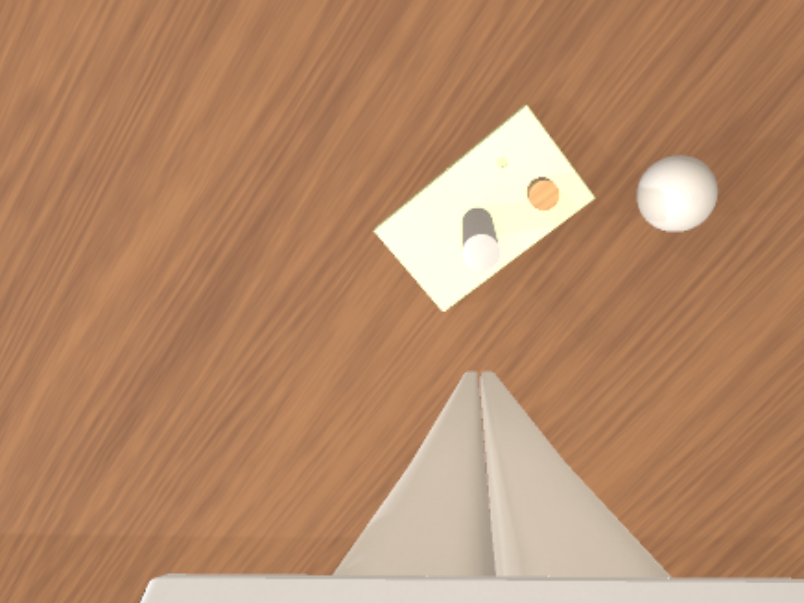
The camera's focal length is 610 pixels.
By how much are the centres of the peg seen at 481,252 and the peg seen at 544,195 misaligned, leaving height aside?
3 centimeters
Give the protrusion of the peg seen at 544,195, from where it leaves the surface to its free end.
1 centimeter
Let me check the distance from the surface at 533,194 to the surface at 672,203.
5 centimeters
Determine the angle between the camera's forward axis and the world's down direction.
20 deg
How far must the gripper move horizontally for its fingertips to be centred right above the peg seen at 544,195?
4 centimeters
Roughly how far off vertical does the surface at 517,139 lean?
90 deg
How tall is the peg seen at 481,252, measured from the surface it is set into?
5 centimeters
